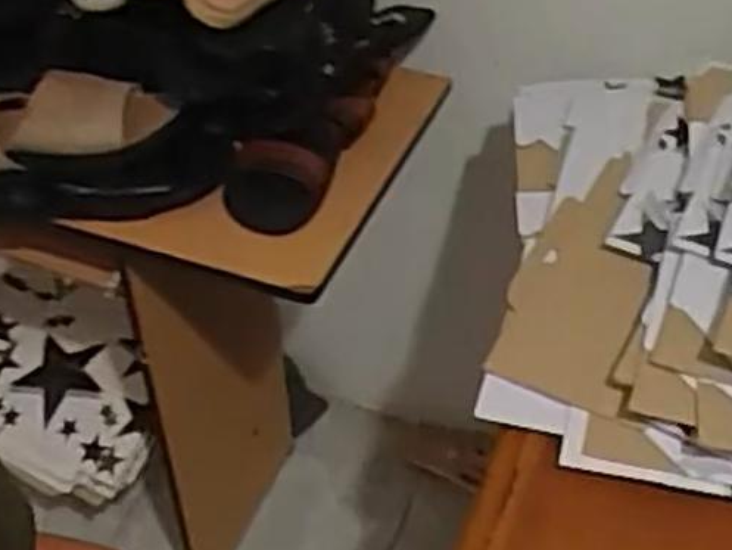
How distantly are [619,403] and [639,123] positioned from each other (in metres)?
0.354

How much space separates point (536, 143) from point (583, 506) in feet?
1.378

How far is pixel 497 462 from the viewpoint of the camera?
3.057ft

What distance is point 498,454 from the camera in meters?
0.930

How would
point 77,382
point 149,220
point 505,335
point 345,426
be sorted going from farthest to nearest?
point 345,426 → point 77,382 → point 149,220 → point 505,335

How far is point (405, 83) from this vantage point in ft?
4.257

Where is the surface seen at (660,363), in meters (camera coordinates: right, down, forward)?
(0.239, 0.072, 0.895)

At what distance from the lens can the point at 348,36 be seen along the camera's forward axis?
127.8 centimetres

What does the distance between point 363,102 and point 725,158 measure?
42.5cm

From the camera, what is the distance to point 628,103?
117.9 centimetres

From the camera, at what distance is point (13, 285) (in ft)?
5.898

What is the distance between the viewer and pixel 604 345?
36.80 inches

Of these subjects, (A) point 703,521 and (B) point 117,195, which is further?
(B) point 117,195

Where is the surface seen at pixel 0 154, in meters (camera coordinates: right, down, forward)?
(-0.373, -0.124, 1.146)

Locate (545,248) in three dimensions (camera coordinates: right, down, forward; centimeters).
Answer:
(16.8, -2.5, 103.5)

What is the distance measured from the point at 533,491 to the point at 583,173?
344 mm

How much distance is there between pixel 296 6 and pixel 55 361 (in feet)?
2.528

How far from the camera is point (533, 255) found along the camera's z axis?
1.037 metres

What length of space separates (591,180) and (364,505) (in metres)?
0.875

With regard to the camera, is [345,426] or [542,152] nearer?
[542,152]

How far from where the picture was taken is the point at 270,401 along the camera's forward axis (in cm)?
171.6

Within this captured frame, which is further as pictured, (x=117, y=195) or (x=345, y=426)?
(x=345, y=426)

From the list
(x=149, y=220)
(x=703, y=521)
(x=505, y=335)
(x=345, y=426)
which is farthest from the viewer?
(x=345, y=426)
